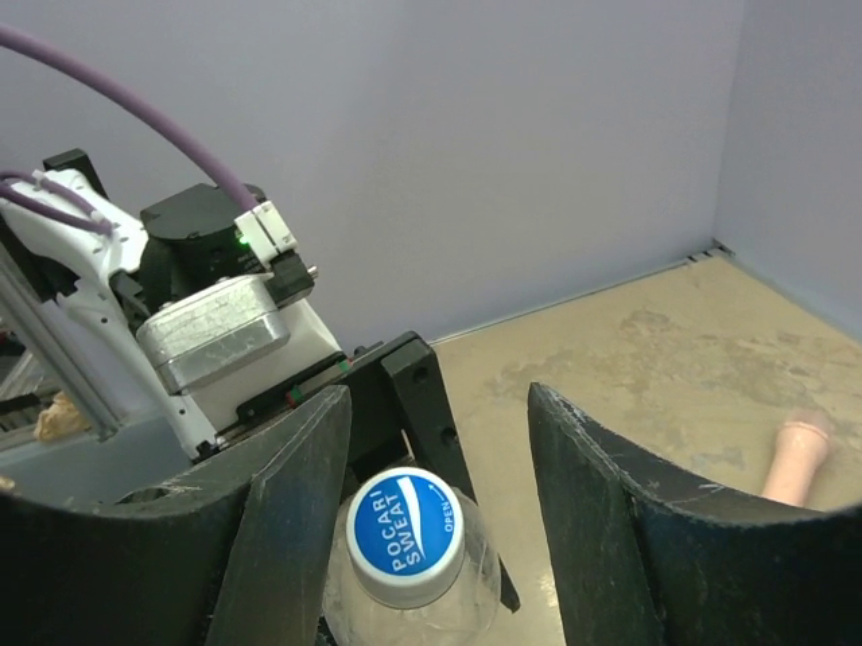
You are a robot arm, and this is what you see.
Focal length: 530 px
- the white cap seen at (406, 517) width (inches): 1.1
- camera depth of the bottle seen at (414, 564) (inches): 4.8
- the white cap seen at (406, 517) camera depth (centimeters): 12.7
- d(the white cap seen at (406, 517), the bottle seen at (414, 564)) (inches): 0.4
